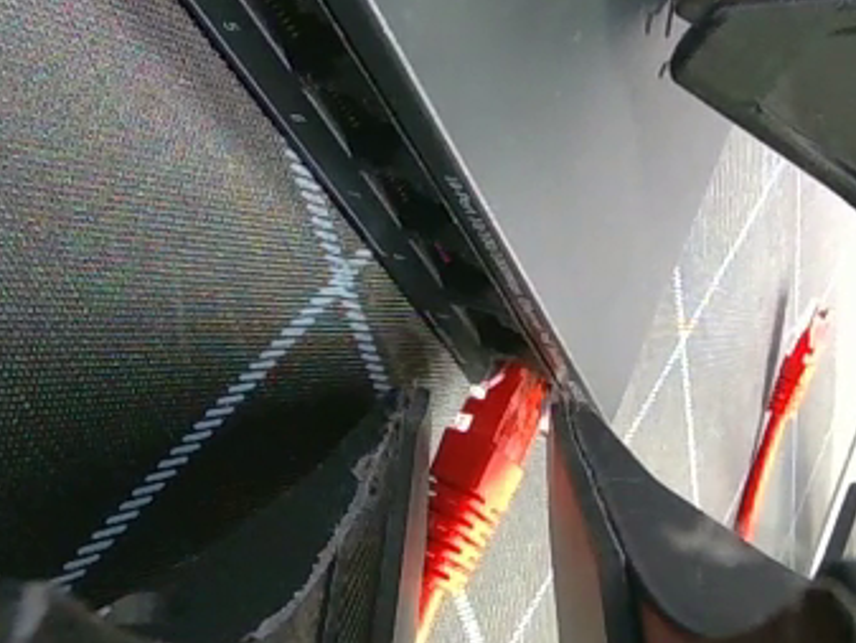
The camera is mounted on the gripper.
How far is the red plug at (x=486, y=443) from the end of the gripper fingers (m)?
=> The gap is 0.006 m.
